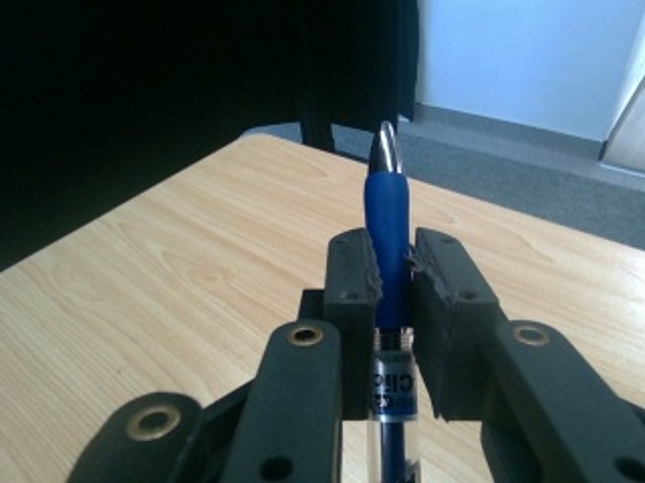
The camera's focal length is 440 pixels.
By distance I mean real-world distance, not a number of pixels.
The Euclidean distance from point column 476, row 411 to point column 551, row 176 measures 161 centimetres.
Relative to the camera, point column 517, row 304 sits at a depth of 29 centimetres.
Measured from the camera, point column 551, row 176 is 147 centimetres away.
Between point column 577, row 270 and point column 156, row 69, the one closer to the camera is point column 577, row 270.
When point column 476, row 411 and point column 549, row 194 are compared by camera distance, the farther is point column 549, row 194.
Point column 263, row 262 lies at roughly 36 centimetres from the camera.
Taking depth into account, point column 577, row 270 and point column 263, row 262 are 24 centimetres apart.
